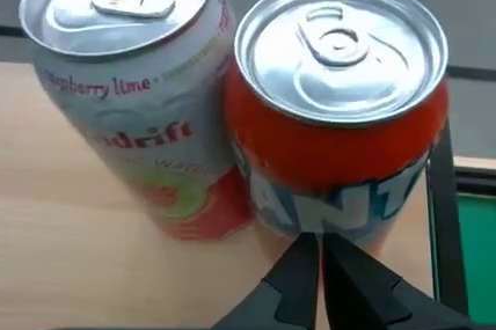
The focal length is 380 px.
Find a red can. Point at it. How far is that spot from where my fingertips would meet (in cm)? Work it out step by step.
Where the fingertips would meet: pixel (327, 251), depth ≈ 10.9 cm
Red can: pixel (336, 85), depth ≈ 9.3 cm
Ahead = object depth - fingertip depth = 9.3 - 10.9 = -1.6 cm
Right of the fingertips ≈ 0.1 cm
Down from the fingertips ≈ -4.4 cm
Straight-line distance = √(ahead² + right² + down²) = √((-1.6)² + 0.1² + (-4.4)²) = 4.7 cm
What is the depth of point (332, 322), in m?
0.093
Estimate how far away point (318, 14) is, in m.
0.103
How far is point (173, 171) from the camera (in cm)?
13.5
